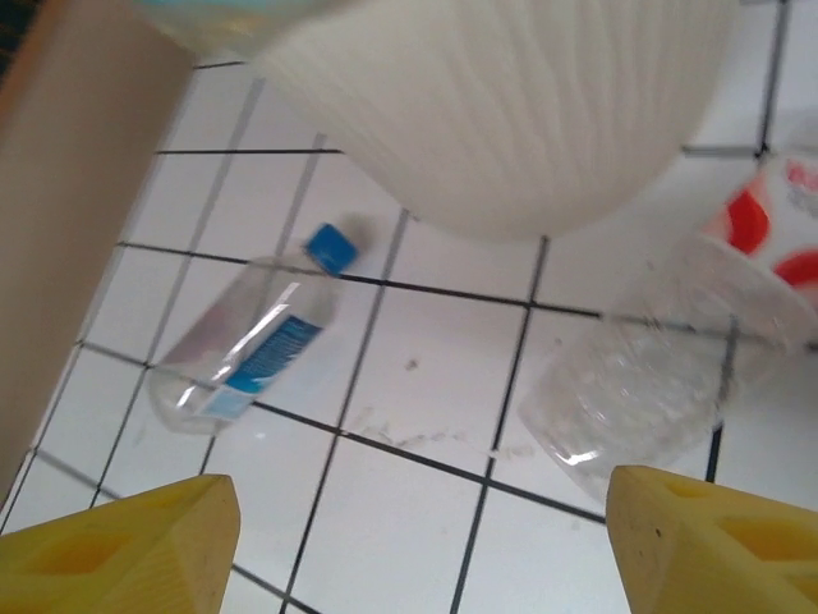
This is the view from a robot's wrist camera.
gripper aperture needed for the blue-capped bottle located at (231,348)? 6.4cm.
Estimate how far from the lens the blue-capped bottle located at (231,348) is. 31.3cm.
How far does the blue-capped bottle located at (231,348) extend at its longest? 18.2cm.
